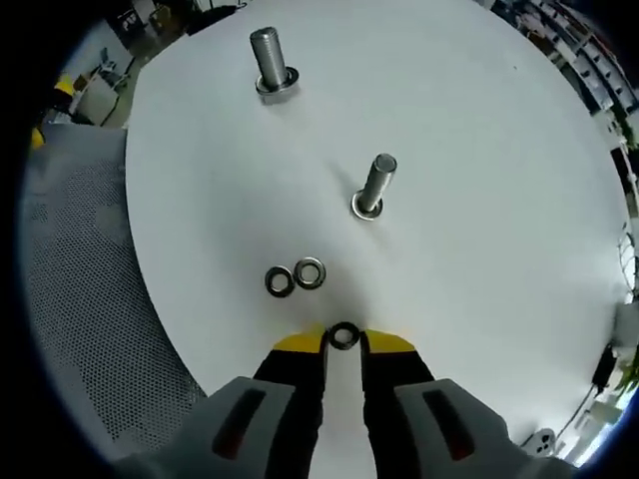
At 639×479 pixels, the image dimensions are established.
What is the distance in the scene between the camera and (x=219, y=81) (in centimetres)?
15.6

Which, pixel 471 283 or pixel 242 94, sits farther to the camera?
pixel 242 94

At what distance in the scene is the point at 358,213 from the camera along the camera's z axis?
0.440 ft

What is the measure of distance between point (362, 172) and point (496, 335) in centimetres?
17.3

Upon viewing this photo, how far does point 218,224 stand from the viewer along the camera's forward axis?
0.444ft

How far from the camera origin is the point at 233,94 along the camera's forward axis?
0.15 metres

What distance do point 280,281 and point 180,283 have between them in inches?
3.37

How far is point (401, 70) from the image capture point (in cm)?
15.6

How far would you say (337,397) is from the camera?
12.0 centimetres

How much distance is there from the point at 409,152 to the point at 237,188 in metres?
0.13

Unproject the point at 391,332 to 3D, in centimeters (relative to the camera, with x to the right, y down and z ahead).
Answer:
(3.8, 6.2, 12.7)

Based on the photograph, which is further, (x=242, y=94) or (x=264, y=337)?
(x=242, y=94)

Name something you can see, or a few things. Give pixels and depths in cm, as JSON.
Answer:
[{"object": "washer", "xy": [343, 336], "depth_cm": 12.6}, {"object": "thicker stud", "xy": [271, 63], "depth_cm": 10.7}, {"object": "smaller threaded stud", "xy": [373, 188], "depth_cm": 9.5}, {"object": "white counter", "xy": [479, 150], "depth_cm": 14.4}]

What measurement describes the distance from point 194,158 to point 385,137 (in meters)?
0.16

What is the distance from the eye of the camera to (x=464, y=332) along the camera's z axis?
125 mm

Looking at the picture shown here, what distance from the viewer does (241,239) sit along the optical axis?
0.440 ft

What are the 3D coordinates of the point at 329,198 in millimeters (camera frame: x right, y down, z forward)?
(-3, -27, 137)
